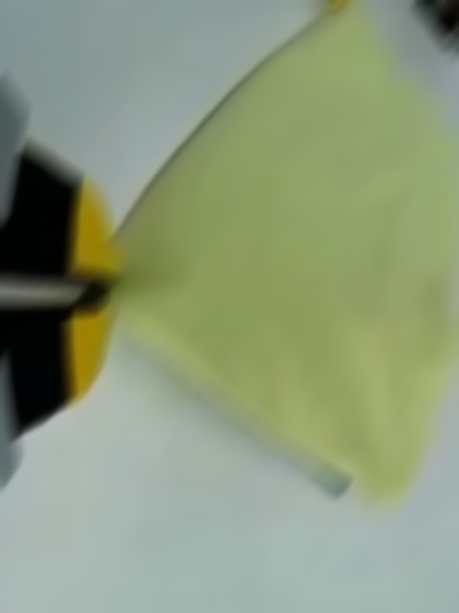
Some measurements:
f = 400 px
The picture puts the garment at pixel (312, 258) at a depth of nineteen centimetres.
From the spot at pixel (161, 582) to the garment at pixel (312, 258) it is seventeen centimetres.
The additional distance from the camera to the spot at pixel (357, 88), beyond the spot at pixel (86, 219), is eighteen centimetres.
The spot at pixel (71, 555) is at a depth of twelve centimetres.
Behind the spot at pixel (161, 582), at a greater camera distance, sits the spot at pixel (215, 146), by four centimetres.
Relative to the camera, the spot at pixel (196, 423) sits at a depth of sixteen centimetres.
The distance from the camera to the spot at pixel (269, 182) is nineteen centimetres.
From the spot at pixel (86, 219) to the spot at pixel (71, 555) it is twelve centimetres.
